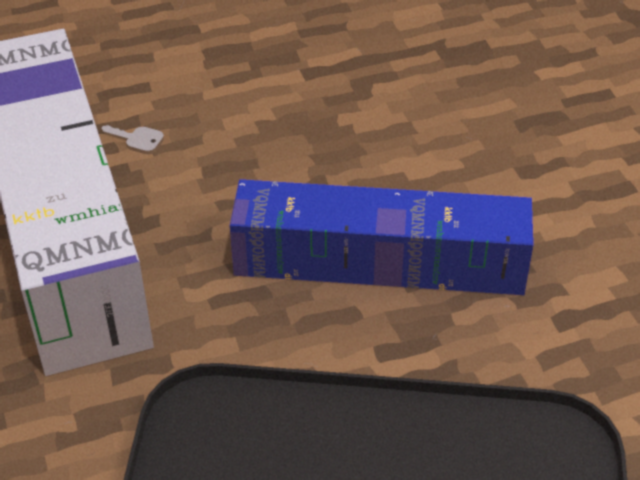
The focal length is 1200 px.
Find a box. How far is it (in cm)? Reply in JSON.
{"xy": [382, 236], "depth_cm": 69.8}
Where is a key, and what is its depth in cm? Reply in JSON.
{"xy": [138, 138], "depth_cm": 81.9}
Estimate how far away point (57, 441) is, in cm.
65.3
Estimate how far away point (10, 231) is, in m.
0.659
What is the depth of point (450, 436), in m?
0.651
